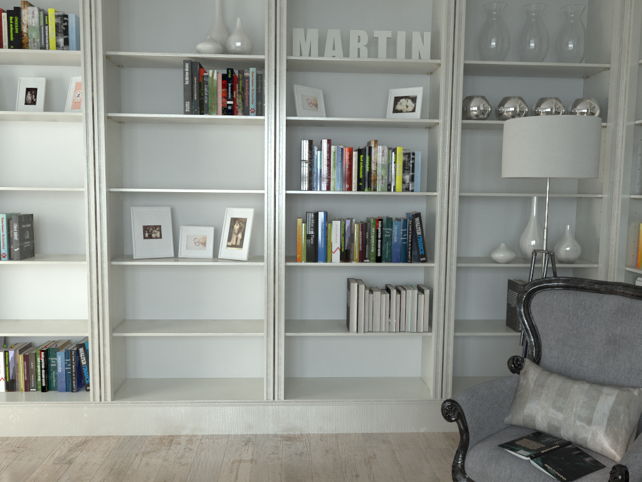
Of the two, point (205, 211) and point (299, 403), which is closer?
point (299, 403)

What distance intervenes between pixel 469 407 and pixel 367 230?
1.24 m

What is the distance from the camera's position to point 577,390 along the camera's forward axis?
86.1 inches

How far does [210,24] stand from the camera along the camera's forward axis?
3.33 metres

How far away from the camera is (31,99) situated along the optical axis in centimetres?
321

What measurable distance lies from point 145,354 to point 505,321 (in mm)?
2289

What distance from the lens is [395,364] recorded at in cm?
359

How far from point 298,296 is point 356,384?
65cm

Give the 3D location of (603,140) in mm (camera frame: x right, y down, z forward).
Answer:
(1652, -585, 3251)

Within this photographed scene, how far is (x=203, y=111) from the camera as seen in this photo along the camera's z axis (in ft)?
10.1

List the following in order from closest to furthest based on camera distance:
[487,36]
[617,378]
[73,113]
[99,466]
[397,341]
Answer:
[617,378] → [99,466] → [73,113] → [487,36] → [397,341]

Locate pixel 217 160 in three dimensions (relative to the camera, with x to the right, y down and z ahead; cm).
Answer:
(-63, -49, 341)

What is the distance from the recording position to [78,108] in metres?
3.15

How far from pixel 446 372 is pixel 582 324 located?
102 cm

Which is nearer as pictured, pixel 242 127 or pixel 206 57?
pixel 206 57

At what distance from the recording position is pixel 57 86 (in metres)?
3.32

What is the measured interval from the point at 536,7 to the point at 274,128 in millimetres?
1682

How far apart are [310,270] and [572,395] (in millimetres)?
1740

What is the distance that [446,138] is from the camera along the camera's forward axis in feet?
10.2

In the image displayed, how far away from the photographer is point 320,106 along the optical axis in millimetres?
3235

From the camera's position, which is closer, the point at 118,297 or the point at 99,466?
the point at 99,466

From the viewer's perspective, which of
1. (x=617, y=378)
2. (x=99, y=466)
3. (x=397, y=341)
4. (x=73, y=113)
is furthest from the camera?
(x=397, y=341)

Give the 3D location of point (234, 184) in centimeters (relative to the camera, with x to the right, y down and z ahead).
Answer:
(-54, -35, 343)
